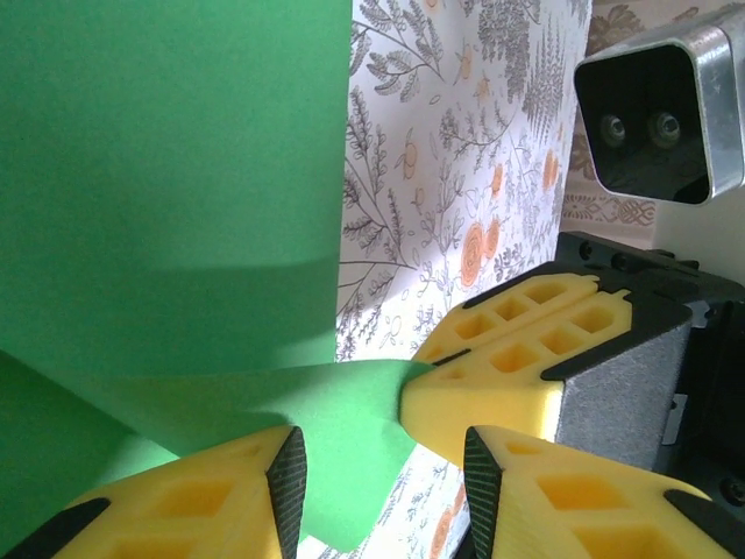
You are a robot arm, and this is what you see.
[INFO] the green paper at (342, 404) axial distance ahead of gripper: 1.3 centimeters
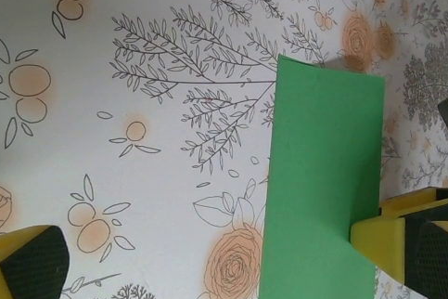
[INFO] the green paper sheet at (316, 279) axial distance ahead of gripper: 8.3 centimeters
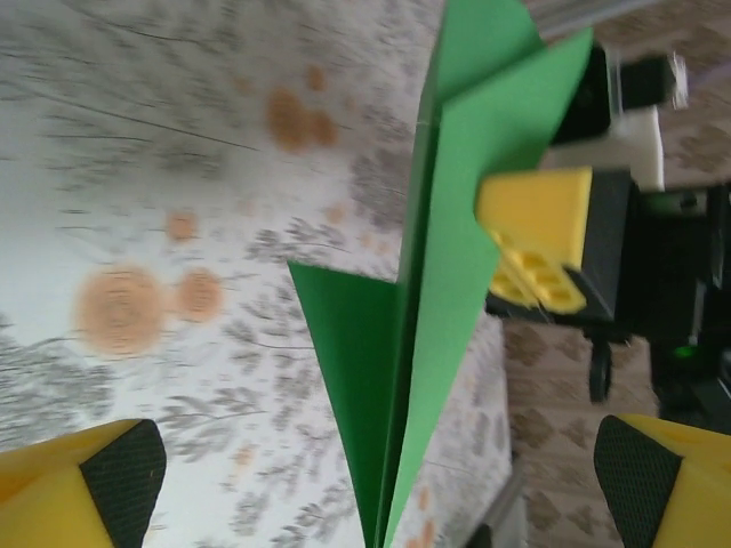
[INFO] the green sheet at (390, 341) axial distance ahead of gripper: 4.4 centimeters
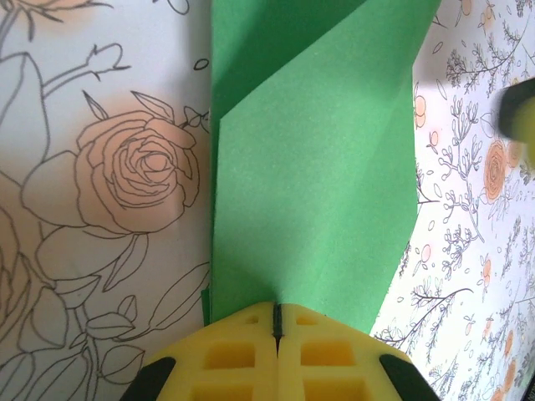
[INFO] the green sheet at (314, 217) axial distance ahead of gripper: 1.1 centimeters
